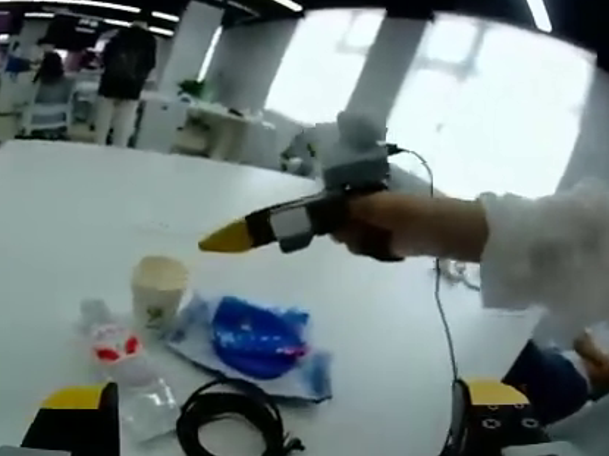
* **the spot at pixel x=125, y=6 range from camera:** 380.8 cm
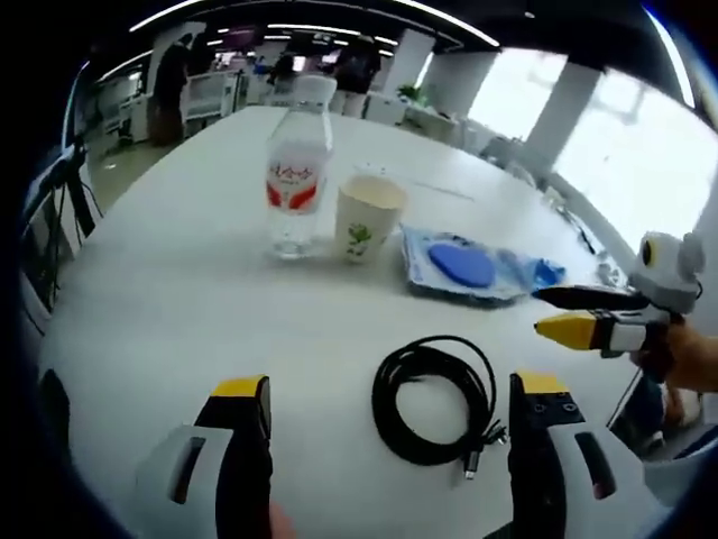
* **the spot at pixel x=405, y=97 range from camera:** 267.4 cm
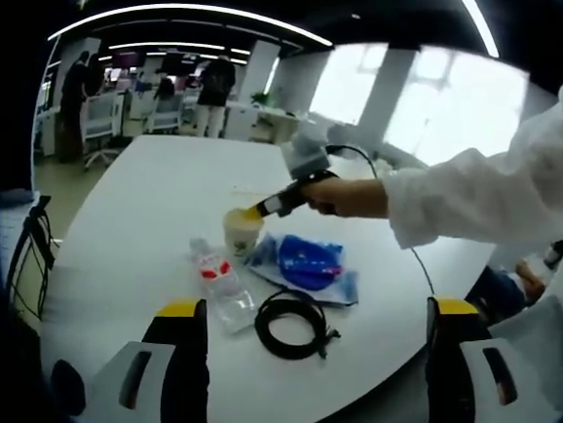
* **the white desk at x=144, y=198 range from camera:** 46.5 cm
